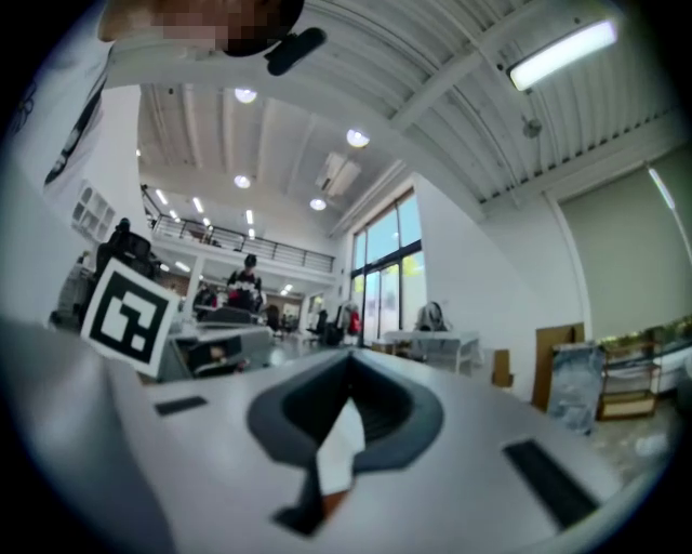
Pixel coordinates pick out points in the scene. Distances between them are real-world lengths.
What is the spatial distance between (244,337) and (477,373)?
8.716 ft

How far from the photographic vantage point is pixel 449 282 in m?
2.466

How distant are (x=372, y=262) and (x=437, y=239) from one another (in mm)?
2476

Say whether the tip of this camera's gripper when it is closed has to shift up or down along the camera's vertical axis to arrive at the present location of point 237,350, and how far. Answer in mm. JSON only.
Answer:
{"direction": "down", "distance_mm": 24}

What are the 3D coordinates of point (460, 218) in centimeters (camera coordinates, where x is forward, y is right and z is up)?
(243.8, 188.0, 92.2)

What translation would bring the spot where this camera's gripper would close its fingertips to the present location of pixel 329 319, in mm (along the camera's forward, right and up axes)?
(6103, -874, -1863)

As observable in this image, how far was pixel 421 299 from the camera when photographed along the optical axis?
3326mm

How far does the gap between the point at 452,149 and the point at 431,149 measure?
241 millimetres

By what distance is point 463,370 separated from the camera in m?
1.778

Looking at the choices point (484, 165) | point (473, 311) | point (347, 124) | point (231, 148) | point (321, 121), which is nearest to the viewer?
point (347, 124)

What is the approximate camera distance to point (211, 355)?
4.26 inches

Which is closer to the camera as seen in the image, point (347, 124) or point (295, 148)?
point (347, 124)

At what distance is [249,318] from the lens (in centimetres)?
121.9

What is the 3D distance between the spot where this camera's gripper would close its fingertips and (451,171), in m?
2.353

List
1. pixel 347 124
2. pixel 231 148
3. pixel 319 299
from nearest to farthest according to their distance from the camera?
1. pixel 347 124
2. pixel 231 148
3. pixel 319 299

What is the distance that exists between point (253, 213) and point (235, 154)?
244.9 cm

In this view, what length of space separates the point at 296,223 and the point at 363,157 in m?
3.806

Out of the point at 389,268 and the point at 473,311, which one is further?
the point at 389,268

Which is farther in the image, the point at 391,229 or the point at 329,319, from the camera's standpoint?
the point at 329,319

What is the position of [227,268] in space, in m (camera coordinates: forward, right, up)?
(5.679, -5.054, 0.094)

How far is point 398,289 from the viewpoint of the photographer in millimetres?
4009

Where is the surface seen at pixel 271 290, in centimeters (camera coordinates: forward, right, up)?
(721.5, -378.1, -91.8)

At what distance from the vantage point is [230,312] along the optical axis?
3.696ft

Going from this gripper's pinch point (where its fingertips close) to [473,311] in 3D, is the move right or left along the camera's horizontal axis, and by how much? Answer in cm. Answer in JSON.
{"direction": "right", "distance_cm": 177.8}

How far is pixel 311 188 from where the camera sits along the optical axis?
6102mm

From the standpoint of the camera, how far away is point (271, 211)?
614.8 centimetres

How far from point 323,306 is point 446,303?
17.881 ft
